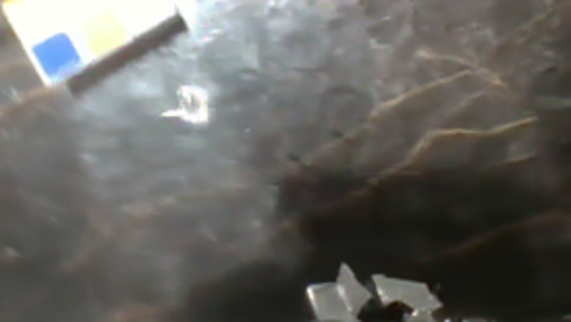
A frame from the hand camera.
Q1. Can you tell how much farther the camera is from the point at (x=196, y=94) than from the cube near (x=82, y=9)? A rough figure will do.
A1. 62mm

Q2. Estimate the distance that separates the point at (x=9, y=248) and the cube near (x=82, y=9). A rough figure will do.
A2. 120mm

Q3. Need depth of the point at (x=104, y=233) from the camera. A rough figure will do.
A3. 397mm

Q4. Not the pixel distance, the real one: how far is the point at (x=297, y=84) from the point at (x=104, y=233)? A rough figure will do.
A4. 104mm

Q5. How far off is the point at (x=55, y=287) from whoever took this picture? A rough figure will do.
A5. 398mm

